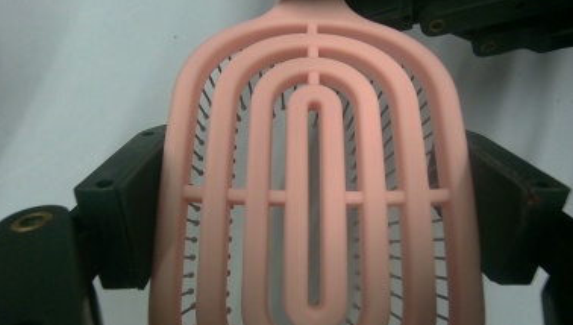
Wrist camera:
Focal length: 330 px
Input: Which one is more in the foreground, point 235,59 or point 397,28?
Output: point 235,59
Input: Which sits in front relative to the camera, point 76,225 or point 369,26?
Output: point 76,225
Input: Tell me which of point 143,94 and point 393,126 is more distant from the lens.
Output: point 143,94
